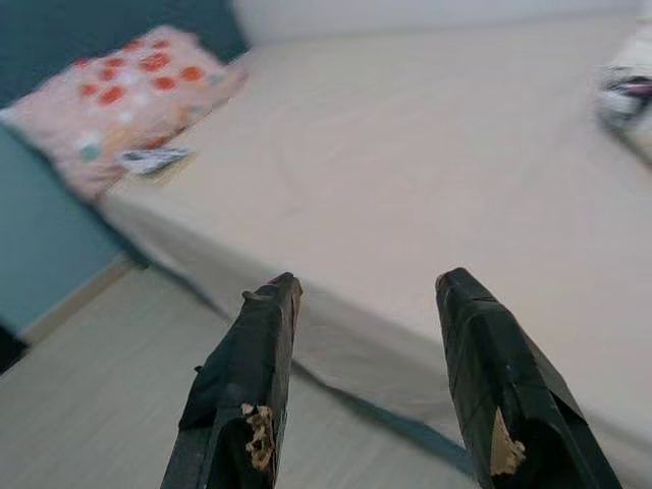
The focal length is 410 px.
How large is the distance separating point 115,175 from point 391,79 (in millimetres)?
748

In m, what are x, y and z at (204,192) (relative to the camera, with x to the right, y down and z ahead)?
(-0.253, -0.101, 0.866)

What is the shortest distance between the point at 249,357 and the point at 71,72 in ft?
4.496

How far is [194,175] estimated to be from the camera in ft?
3.066

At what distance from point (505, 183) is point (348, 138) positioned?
1.092 ft

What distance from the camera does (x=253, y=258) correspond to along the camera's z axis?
0.648 m

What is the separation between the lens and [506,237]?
50.3cm

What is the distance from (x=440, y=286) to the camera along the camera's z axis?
106 millimetres

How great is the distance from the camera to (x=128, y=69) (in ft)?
3.856

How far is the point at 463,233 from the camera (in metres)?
0.530

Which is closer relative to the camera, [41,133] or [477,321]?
[477,321]

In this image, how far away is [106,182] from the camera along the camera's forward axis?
43.13 inches

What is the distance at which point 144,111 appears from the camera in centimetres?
113.6

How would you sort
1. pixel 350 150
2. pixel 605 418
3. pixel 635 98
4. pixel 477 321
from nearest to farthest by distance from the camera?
pixel 477 321 → pixel 605 418 → pixel 635 98 → pixel 350 150

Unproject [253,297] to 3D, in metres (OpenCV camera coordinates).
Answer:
(-0.016, 0.012, 0.089)

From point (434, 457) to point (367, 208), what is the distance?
49.6 centimetres

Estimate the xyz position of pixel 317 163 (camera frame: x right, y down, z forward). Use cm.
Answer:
(-1.6, -14.4, 78.1)

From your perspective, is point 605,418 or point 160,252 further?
point 160,252

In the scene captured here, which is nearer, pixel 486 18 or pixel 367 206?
pixel 367 206

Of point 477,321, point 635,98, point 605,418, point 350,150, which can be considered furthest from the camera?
point 350,150

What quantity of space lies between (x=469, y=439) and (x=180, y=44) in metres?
1.430

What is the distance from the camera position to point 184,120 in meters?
1.185

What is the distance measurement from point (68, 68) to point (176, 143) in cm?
39.3
